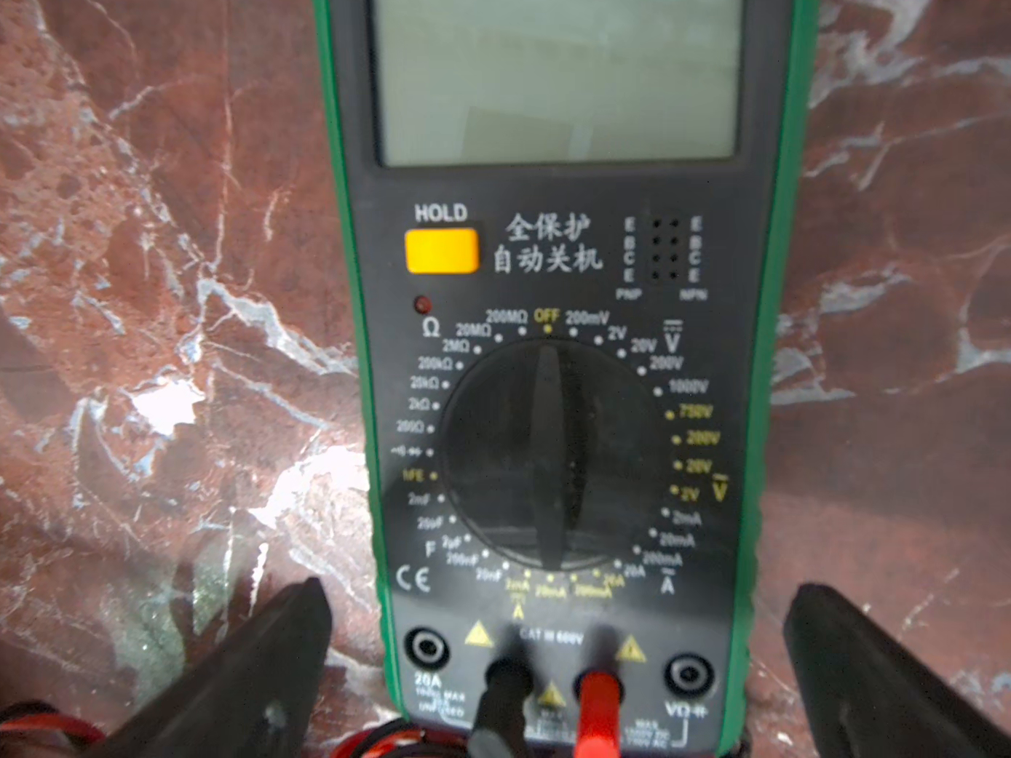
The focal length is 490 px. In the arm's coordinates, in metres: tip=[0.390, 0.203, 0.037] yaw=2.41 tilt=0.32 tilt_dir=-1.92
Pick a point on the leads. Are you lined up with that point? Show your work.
Leads: pixel (596, 693)
Spot straight below the gripper: (559, 591)
Offset right in the picture ≈ 0.008 m
Offset up in the picture ≈ -0.020 m
Picture right, in the arm's axes = (cos(yaw), sin(yaw)) = (cos(2.41), sin(2.41)) = (-0.744, 0.668)
Picture up, in the arm's axes = (-sin(yaw), cos(yaw)) = (-0.668, -0.744)
Move = offset right × picture right + offset up × picture up = 0.008 × (-0.744, 0.668) + (-0.020) × (-0.668, -0.744) = (0.007, 0.020) m
Goal = tip + move = (0.390, 0.203) + (0.007, 0.020) = (0.397, 0.223) m
Length of the move = √(0.007² + 0.020²) = 0.021 m
Lined up (within 0.02 m)? 0.021 ≥ 0.02, so no
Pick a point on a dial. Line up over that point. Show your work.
Dial: pixel (552, 453)
Spot straight below the gripper: (559, 591)
Offset right in the picture ≈ -0.001 m
Offset up in the picture ≈ 0.028 m
Picture right, in the arm's axes = (cos(yaw), sin(yaw)) = (cos(2.41), sin(2.41)) = (-0.744, 0.668)
Picture up, in the arm's axes = (-sin(yaw), cos(yaw)) = (-0.668, -0.744)
Move = offset right × picture right + offset up × picture up = -0.001 × (-0.744, 0.668) + 0.028 × (-0.668, -0.744) = (-0.018, -0.021) m
Goal = tip + move = (0.390, 0.203) + (-0.018, -0.021) = (0.372, 0.182) m
Length of the move = √((-0.018)² + (-0.021)²) = 0.028 m
Lined up to begin with (within 0.02 m)? 0.028 ≥ 0.02, so no
